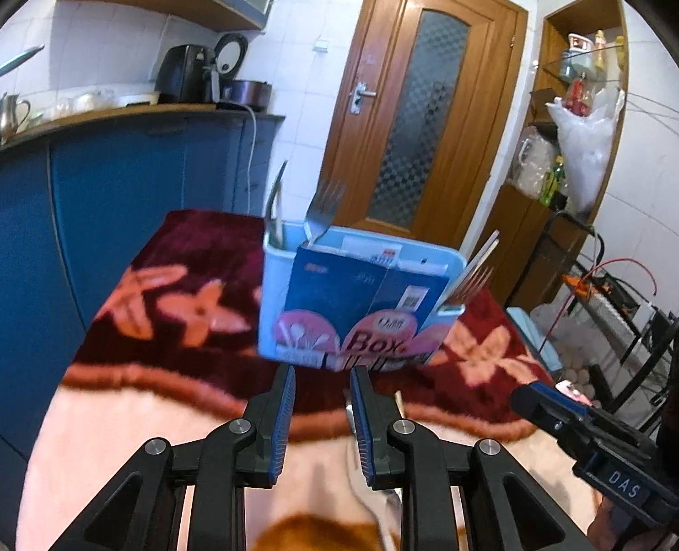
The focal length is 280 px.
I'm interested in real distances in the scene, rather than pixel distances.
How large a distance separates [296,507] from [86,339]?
0.24 meters

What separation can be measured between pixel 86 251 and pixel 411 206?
1.44 m

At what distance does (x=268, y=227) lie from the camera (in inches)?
8.25

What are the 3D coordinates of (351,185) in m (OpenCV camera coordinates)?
(0.065, -0.478, 1.454)

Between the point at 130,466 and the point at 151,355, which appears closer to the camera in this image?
the point at 130,466

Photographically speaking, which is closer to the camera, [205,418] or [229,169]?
[205,418]

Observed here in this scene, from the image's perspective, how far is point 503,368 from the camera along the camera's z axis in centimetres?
30.4

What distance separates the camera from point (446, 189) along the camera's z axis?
54.60 inches

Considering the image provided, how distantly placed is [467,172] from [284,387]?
1.53m

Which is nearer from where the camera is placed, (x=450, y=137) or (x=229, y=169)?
(x=229, y=169)

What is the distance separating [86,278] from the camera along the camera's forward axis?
18.26 inches

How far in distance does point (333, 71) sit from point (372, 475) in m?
1.58

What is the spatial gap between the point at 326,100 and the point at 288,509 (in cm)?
155.9

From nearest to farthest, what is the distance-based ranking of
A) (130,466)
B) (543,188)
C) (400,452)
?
(130,466) → (400,452) → (543,188)

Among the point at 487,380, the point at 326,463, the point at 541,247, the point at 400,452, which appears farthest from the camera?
the point at 541,247

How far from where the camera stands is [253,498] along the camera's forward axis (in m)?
0.13

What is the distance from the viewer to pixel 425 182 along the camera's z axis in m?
1.40

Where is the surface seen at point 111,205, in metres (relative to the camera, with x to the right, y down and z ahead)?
(-0.534, -0.181, 0.494)

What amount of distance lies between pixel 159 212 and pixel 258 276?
58.6 centimetres

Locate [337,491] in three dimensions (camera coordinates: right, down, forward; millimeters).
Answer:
(0, 147, 152)

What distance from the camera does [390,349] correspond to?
24.4 centimetres

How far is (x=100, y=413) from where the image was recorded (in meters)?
0.14

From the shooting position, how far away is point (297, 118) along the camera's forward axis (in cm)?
133.6
